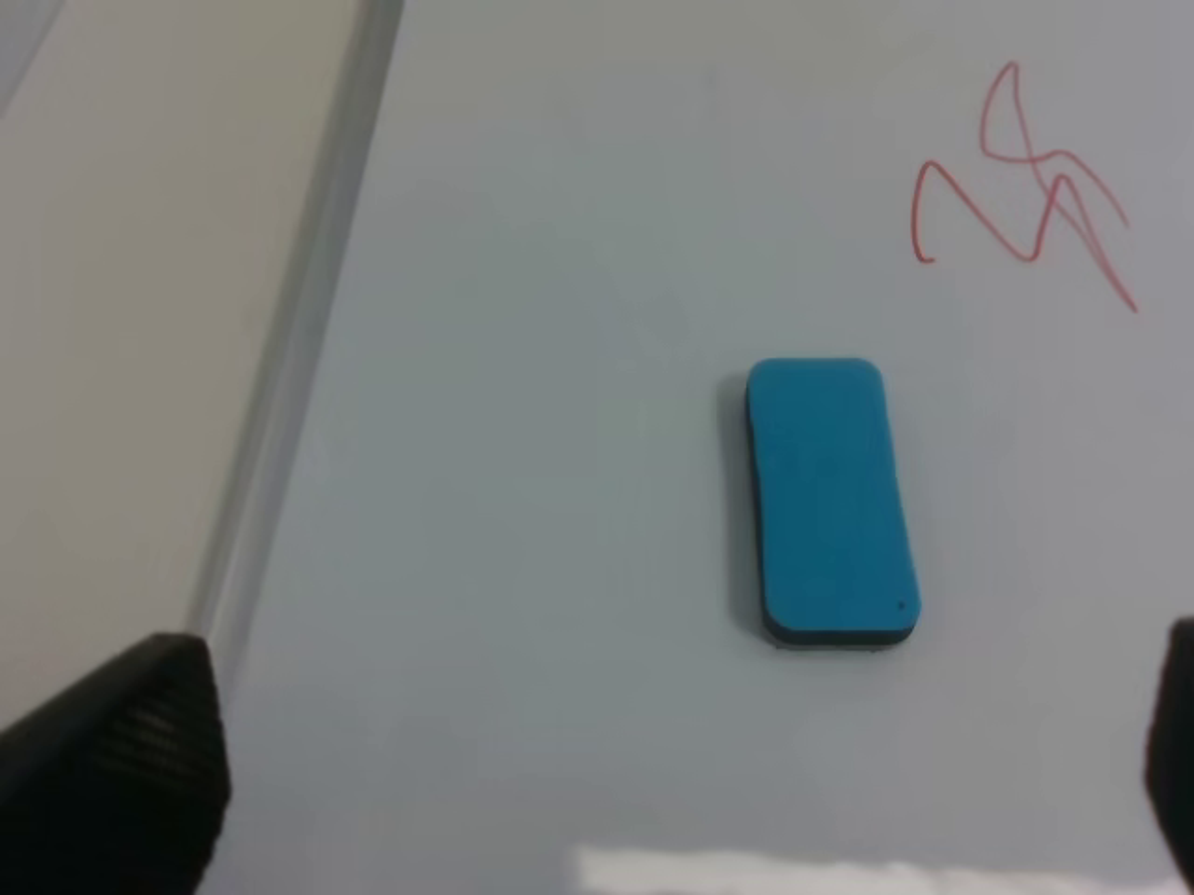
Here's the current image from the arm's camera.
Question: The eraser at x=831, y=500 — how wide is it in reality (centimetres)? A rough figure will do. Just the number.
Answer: 5

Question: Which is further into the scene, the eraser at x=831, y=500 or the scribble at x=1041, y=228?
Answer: scribble

